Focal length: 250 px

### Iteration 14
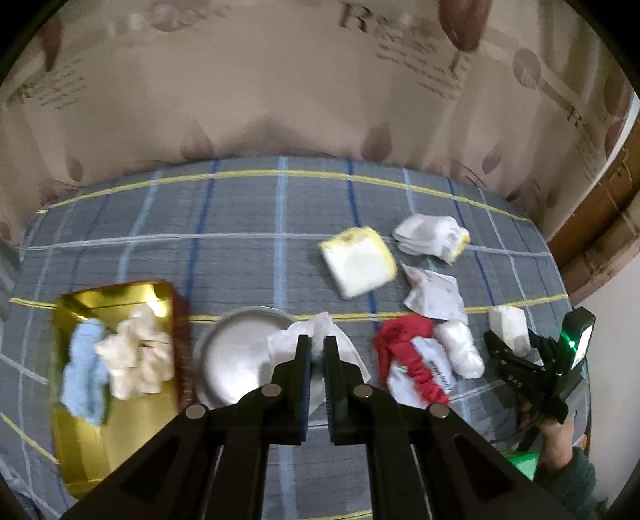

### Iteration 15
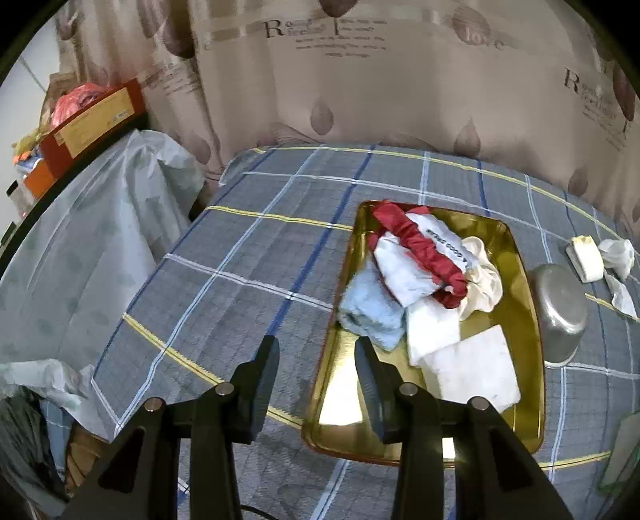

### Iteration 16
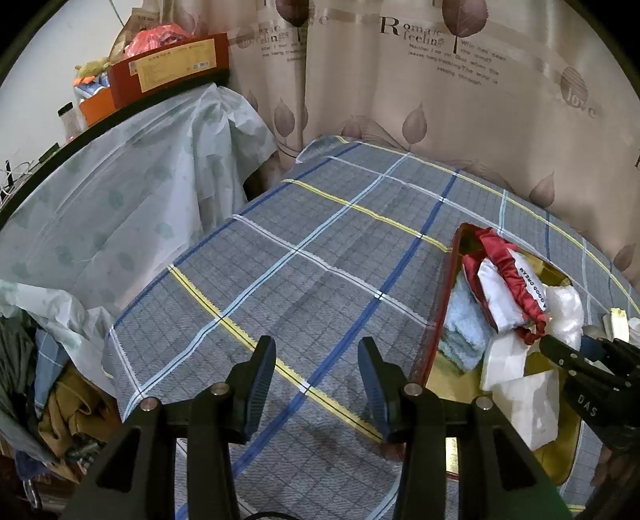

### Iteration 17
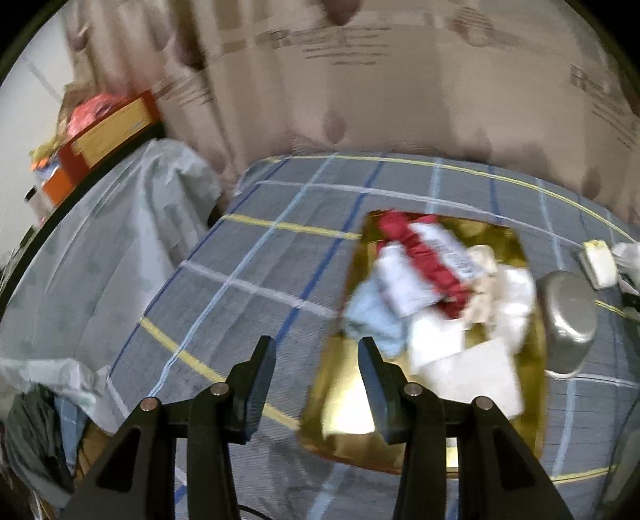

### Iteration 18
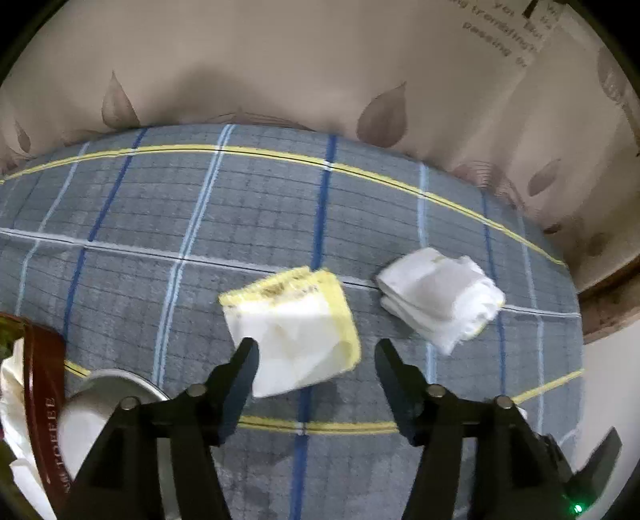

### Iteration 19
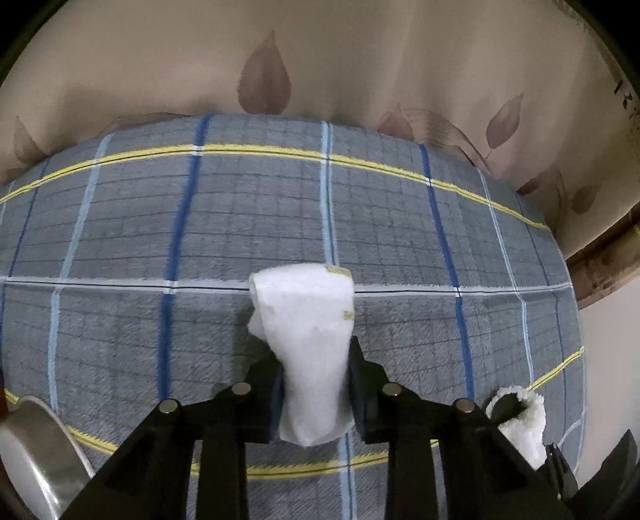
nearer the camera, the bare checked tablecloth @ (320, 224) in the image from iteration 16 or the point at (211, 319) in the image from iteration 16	The point at (211, 319) in the image from iteration 16
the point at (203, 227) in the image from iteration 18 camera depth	17.9 cm
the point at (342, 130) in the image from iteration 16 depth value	48.7 cm
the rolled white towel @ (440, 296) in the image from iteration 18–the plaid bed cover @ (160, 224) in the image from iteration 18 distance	21.5 cm
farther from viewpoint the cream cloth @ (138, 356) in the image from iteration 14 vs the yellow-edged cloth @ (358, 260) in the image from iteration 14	The yellow-edged cloth
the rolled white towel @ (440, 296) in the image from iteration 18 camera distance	13.5 cm
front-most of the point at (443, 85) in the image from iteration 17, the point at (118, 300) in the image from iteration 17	The point at (443, 85) in the image from iteration 17
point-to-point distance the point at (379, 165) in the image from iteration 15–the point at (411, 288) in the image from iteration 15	29.3 cm
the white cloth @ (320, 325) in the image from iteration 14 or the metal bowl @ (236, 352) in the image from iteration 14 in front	The white cloth
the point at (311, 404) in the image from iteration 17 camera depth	14.7 cm
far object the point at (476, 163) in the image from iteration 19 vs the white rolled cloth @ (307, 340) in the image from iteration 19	The point at (476, 163) in the image from iteration 19
